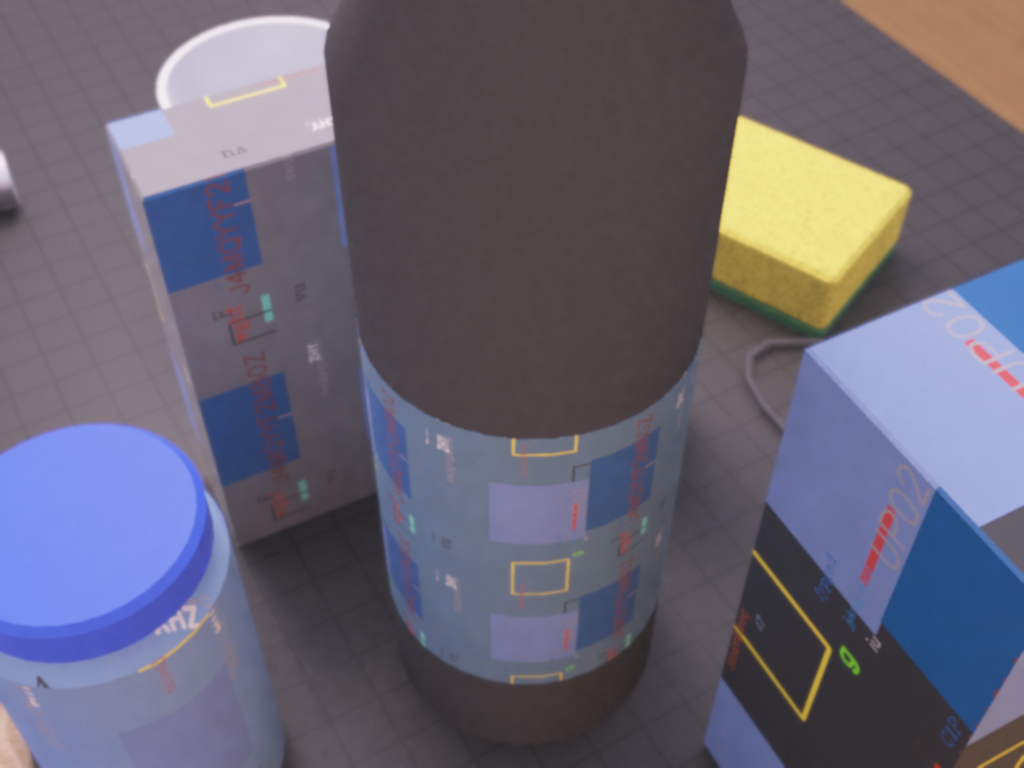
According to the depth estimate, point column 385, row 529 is 37cm from the camera.
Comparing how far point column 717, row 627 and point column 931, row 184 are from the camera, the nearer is point column 717, row 627.
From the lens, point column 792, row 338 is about 53cm away.
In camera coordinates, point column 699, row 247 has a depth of 27cm.
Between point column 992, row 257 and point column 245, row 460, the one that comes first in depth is point column 245, row 460.
